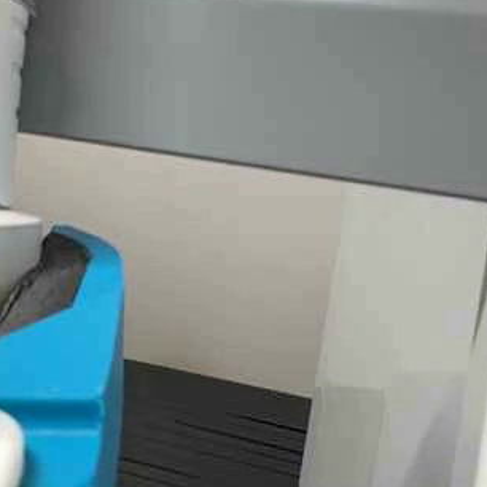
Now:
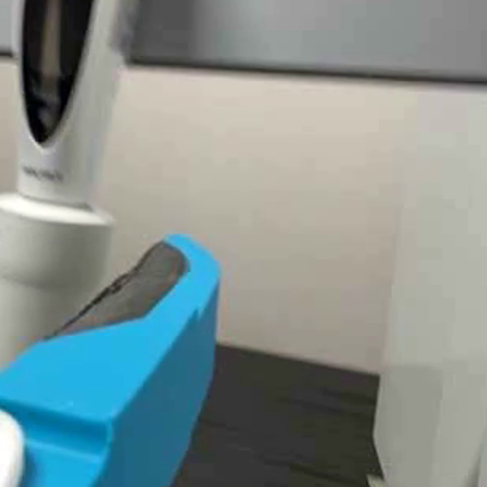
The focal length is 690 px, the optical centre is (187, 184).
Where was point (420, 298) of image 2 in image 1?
[351, 347]
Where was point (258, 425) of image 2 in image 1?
[177, 460]
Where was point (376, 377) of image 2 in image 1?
[307, 402]
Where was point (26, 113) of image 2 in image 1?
moved
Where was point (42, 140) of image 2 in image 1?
moved
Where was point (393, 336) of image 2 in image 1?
[321, 377]
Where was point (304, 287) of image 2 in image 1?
[230, 296]
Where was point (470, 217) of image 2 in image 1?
[409, 278]
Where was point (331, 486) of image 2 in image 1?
out of view
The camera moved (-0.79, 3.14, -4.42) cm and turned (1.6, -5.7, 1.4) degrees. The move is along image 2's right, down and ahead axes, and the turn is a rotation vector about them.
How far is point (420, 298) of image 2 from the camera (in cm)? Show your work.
Same point in image 1: (351, 347)
Lens distortion: small
Corrected for the turn = (351, 347) rotated by (-1.6, 5.7, -1.4) degrees = (431, 368)
Shift in y = 368 - 298 = 70 px
Pixels from centre = 368 - 184 = 184 px
Depth = (focal length × move down - pixels from centre × move ahead) / shift = (690 × 3.14 - 184 × (-4.42)) / 70 = (2166.6 - (-813.28)) / 70 = 2979.88 / 70 = 42.6 cm
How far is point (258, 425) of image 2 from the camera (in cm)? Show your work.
Same point in image 1: (177, 460)
Lens distortion: small
Corrected for the turn = (177, 460) rotated by (-1.6, 5.7, -1.4) degrees = (253, 483)
Shift in y = 483 - 425 = 58 px
Pixels from centre = 483 - 184 = 299 px
Depth = (focal length × move down - pixels from centre × move ahead) / shift = (690 × 3.14 - 299 × (-4.42)) / 58 = (2166.6 - (-1321.58)) / 58 = 3488.18 / 58 = 60.1 cm
